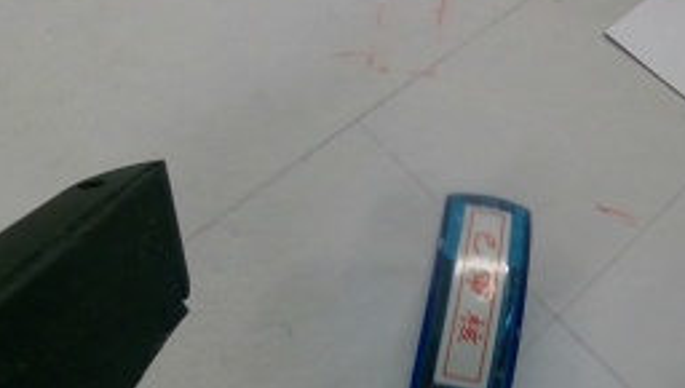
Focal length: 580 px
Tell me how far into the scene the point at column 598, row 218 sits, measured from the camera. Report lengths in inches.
Looks like 6.9 inches.
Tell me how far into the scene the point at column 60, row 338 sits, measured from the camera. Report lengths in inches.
Looks like 2.7 inches.
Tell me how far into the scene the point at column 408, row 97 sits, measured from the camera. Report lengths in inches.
Looks like 8.0 inches.
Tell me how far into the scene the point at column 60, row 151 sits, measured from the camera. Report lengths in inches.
Looks like 7.9 inches.
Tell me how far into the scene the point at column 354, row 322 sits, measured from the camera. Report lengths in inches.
Looks like 6.6 inches.
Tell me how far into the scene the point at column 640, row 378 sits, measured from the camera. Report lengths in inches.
Looks like 6.0 inches.
